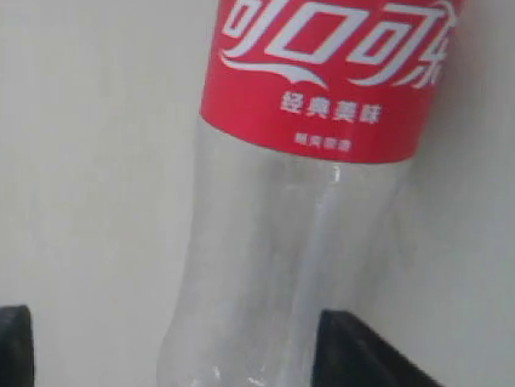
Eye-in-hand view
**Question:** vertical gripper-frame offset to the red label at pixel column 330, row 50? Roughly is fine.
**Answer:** up 5 cm

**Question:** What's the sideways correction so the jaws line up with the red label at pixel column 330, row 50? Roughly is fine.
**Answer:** right 3 cm

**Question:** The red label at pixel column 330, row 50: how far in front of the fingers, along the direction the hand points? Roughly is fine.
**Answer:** ~4 cm

